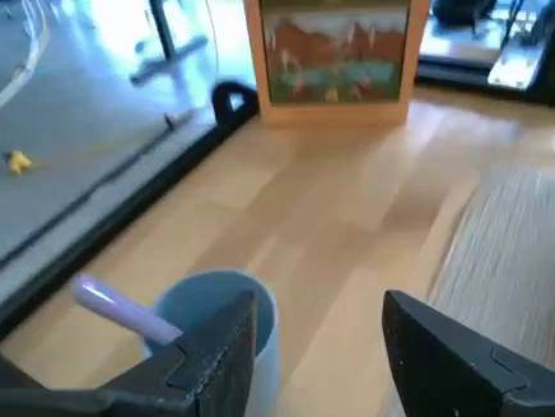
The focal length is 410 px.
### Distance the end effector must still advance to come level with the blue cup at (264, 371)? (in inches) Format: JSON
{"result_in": 3.9}

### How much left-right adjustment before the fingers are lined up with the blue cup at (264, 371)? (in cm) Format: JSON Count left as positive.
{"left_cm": 2.0}

